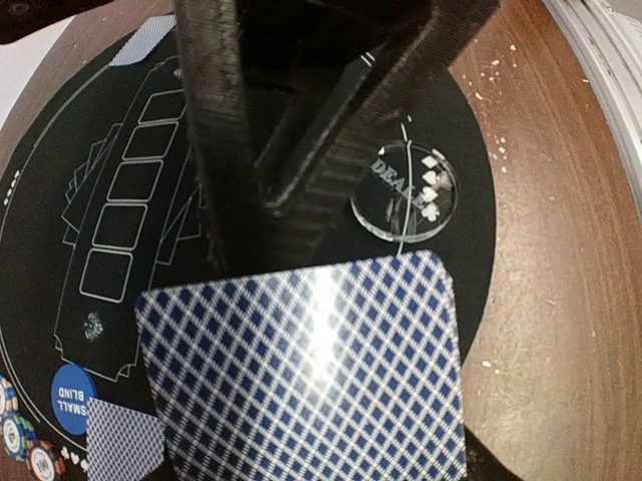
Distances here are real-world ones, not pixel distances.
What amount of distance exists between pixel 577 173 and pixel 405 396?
20.5 cm

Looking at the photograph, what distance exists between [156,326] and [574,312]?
7.67 inches

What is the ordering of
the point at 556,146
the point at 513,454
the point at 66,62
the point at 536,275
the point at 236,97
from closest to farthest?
1. the point at 236,97
2. the point at 513,454
3. the point at 536,275
4. the point at 556,146
5. the point at 66,62

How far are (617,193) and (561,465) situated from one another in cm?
17.4

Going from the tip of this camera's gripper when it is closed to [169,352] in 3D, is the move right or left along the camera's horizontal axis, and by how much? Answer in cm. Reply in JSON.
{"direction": "left", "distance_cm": 2.9}

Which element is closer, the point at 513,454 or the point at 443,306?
the point at 443,306

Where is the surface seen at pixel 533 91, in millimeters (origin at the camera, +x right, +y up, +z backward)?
(152, 119, -202)

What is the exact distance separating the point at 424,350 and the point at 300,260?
1.21 inches

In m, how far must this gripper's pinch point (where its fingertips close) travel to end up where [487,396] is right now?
0.096

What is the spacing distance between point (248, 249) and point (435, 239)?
5.16 inches

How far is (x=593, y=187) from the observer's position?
0.173m

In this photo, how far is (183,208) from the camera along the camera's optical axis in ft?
0.657

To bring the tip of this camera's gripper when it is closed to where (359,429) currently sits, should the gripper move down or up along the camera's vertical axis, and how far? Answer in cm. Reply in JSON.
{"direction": "up", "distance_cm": 1.9}

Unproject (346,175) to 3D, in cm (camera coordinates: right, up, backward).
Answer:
(0.3, 1.5, -6.5)

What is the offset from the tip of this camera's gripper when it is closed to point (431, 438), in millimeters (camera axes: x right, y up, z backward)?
(20, 14, 33)

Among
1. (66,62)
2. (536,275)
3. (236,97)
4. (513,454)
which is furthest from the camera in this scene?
(66,62)

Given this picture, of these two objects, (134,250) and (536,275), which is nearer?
(536,275)

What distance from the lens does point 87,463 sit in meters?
0.149

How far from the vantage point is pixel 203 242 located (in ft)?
0.625

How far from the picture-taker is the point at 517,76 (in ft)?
0.684

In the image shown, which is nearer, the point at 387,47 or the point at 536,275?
the point at 387,47

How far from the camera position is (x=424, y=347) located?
0.062 meters

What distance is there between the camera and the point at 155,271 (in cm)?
18.9

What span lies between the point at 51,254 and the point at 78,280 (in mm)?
48

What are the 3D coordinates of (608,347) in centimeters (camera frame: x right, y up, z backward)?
(15.9, -5.5, -14.2)

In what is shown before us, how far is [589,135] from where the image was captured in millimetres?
186

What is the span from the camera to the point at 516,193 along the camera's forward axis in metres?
0.179
